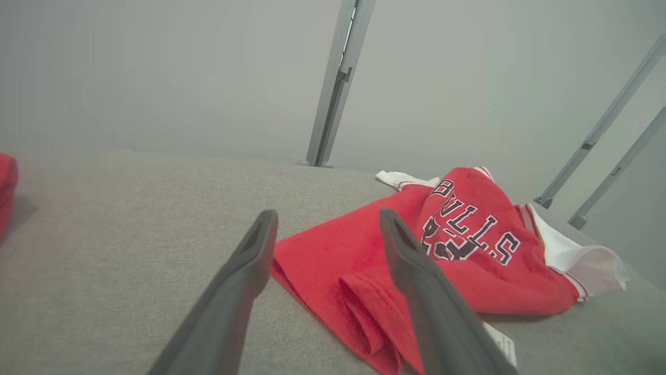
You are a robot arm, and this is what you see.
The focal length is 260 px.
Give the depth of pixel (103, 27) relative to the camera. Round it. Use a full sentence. From the viewpoint of this photo, pixel (103, 27) is 18 inches away.
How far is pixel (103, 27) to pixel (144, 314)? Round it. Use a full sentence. A straight line from pixel (103, 27) to pixel (144, 314) would be 22 inches long.
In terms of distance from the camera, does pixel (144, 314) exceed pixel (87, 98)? no
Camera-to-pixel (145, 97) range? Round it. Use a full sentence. From the viewpoint of this photo, pixel (145, 97) is 21 inches away.
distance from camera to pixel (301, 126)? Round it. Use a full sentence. In this image, the depth of pixel (301, 126) is roughly 26 inches.
